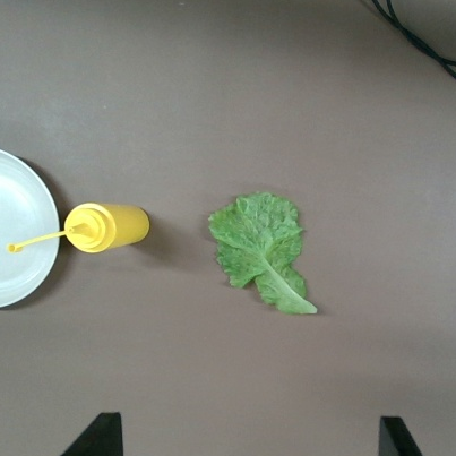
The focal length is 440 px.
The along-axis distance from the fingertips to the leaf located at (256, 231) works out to 390 millimetres.
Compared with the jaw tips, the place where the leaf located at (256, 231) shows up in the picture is higher.
